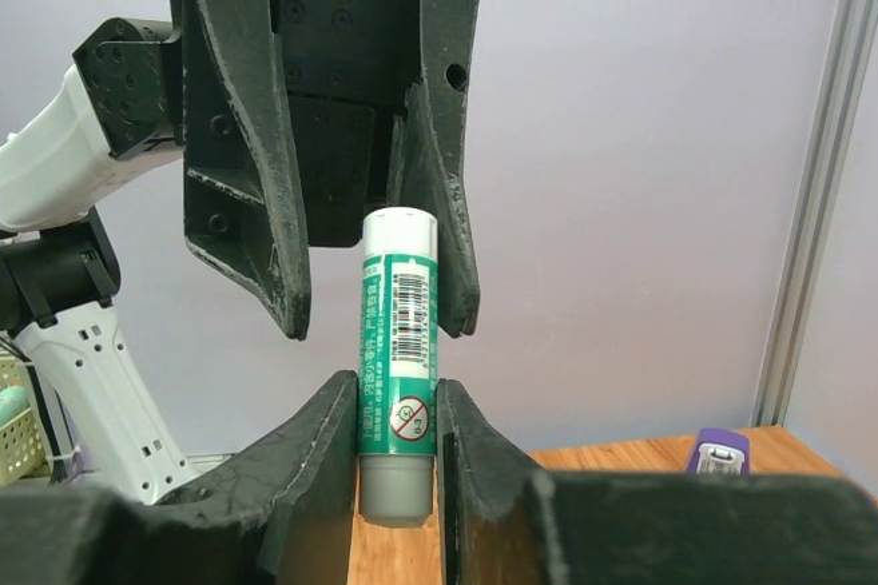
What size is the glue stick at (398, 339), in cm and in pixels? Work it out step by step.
Actual size: about 7.5 cm
Endpoints: (395, 527), (401, 207)
Apparent size = sqrt((401 - 395)^2 + (527 - 207)^2) = 320 px
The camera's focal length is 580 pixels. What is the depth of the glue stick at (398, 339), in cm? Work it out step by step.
Distance = focal length * actual size / apparent size = 580 * 7.5 / 320 = 13.6 cm
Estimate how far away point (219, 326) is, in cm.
74.6
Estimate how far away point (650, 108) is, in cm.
70.6
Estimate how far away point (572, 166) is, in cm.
72.1
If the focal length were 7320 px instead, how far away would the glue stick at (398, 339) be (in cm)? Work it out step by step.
Distance = focal length * actual size / apparent size = 7320 * 7.5 / 320 = 171.6 cm
